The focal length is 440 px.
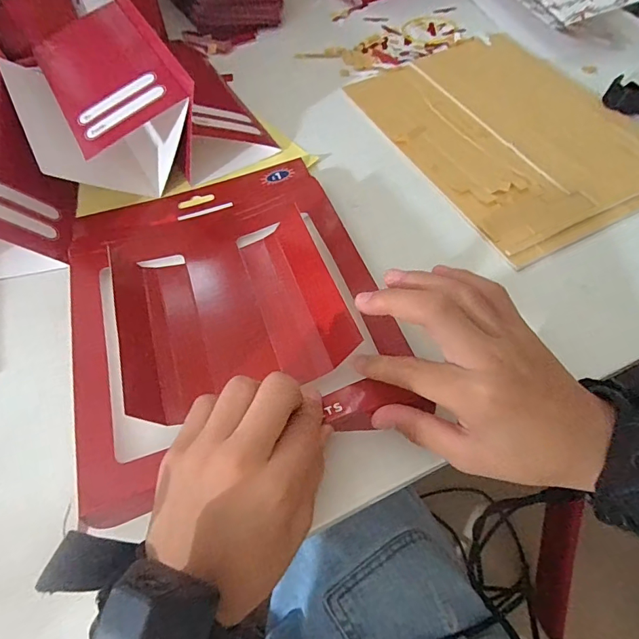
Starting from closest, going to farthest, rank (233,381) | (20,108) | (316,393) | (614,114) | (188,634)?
(188,634) → (233,381) → (316,393) → (20,108) → (614,114)

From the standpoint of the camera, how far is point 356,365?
0.251 m

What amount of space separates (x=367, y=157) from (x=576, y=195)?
0.169m

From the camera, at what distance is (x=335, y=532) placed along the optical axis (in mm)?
337

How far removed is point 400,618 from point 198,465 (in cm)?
23.2

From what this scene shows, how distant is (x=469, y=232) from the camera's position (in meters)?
0.326

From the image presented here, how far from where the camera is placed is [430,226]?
0.335m

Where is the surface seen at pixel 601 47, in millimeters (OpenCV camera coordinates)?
(289, -280, 450)

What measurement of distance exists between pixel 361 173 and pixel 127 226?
195 millimetres

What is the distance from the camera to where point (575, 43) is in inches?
18.02

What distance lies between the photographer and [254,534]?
174 mm

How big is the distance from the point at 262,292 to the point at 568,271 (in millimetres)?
216

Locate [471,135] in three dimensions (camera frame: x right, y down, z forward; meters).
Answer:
(0.134, -0.163, 0.387)

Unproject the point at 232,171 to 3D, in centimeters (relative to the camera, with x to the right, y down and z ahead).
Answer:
(-7.5, -12.8, 37.9)

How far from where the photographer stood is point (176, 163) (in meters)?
0.350

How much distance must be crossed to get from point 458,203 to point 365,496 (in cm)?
23.0

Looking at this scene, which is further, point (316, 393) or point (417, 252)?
point (417, 252)

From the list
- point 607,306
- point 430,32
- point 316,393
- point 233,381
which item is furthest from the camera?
point 430,32

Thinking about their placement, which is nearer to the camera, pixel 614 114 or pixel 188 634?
pixel 188 634

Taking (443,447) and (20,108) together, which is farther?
(20,108)

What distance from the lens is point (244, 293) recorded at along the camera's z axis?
0.299 m

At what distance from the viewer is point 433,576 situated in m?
0.337

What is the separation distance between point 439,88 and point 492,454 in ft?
1.187
